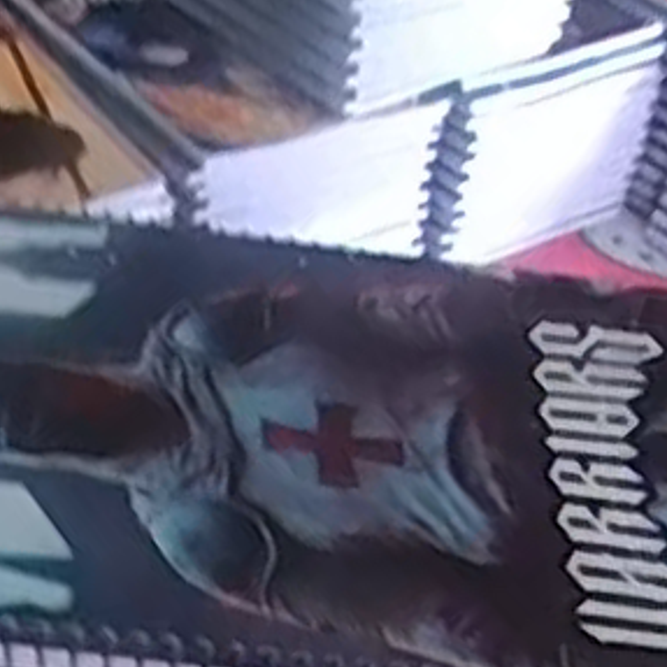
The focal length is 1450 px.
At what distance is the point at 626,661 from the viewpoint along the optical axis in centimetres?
29.2

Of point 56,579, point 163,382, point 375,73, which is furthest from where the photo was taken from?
point 375,73

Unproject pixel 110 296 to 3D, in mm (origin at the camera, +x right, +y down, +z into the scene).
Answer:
(-56, -9, 359)

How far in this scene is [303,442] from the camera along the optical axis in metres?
0.329

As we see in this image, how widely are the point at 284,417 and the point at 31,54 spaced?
416 millimetres

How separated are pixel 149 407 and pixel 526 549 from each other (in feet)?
0.295

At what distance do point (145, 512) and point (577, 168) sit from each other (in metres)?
0.588

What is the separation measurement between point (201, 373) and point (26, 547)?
71mm

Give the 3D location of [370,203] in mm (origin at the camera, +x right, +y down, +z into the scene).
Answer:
(18, -66, 756)

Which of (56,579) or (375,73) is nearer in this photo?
(56,579)

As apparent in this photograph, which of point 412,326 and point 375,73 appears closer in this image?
point 412,326

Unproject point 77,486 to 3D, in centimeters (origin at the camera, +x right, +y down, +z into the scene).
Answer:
(-5.5, 3.3, 30.6)

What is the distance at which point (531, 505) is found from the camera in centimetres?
32.6

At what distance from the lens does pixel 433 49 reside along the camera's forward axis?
29.25 inches

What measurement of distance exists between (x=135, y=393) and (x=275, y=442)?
35mm

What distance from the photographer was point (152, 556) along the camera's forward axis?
293 millimetres

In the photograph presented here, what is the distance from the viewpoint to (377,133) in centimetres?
72.2

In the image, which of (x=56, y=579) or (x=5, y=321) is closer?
(x=56, y=579)

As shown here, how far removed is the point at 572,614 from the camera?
0.301 m

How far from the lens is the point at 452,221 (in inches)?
31.17

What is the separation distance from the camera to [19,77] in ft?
2.216

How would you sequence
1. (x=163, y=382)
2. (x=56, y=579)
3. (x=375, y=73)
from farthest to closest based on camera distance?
(x=375, y=73)
(x=163, y=382)
(x=56, y=579)
